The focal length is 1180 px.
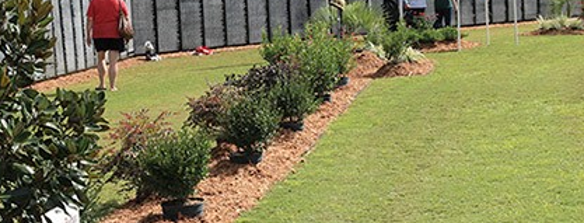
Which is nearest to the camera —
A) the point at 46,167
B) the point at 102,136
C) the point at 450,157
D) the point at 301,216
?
the point at 46,167

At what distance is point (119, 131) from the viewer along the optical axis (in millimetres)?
9659

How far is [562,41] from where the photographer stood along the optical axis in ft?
76.7

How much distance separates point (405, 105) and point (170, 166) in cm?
705

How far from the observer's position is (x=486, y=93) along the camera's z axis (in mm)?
16135

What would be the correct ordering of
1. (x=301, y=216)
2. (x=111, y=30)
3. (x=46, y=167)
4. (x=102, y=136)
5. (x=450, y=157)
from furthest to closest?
(x=111, y=30) > (x=102, y=136) > (x=450, y=157) > (x=301, y=216) > (x=46, y=167)

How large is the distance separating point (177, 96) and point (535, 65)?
587cm

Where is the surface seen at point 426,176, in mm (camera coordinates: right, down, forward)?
(1212, 581, 10693)

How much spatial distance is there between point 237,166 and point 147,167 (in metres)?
2.25

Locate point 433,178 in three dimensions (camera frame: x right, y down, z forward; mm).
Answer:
(1256, 597, 10537)

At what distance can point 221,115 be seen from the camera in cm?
1119

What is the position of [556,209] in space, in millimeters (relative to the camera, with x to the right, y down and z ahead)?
(2021, 749, 9068)

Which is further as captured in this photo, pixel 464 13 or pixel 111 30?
pixel 464 13

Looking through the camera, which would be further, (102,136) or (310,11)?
(310,11)

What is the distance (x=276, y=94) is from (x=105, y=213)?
10.7 ft

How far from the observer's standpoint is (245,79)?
1323 cm

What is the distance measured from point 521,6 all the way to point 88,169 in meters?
29.5

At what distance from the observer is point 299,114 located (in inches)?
507

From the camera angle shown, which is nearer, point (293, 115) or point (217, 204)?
point (217, 204)

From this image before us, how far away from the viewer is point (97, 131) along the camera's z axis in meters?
6.63

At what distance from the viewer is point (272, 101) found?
12.4 metres

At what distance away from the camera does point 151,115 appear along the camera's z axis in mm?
15905

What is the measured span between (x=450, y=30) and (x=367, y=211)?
15.3m
